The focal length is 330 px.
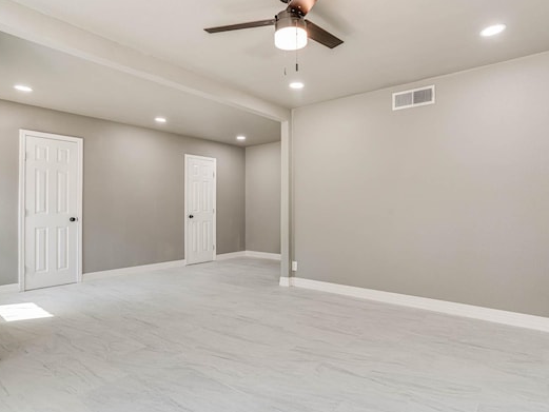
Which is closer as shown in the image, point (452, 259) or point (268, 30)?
point (268, 30)

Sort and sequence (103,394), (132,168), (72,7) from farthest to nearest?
(132,168) → (72,7) → (103,394)

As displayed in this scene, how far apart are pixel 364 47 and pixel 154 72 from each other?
6.99 ft

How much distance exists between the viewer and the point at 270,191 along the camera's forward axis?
313 inches

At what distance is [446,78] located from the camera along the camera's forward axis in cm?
377

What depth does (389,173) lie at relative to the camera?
13.9 ft

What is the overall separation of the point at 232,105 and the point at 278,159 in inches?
133

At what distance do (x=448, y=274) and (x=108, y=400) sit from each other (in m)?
3.48

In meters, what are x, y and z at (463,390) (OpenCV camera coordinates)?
(1.24, 1.21, 2.14)

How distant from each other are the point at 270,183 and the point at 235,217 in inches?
47.4

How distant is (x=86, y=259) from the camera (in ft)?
18.4

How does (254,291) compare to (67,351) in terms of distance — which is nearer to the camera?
(67,351)

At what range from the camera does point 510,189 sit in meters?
3.35

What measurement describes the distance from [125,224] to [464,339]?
5505 mm

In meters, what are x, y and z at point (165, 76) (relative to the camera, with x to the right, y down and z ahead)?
(-1.15, -1.38, 3.59)

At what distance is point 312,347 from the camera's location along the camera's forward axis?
9.40 feet

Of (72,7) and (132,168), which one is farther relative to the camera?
(132,168)

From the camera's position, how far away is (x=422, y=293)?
393cm

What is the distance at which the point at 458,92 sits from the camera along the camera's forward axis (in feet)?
12.1

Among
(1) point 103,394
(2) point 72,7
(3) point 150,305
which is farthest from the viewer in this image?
(3) point 150,305

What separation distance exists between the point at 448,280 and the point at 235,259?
5.03 metres

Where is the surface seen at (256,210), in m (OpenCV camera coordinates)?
(-0.43, 0.10, 8.22)

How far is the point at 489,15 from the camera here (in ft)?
8.49
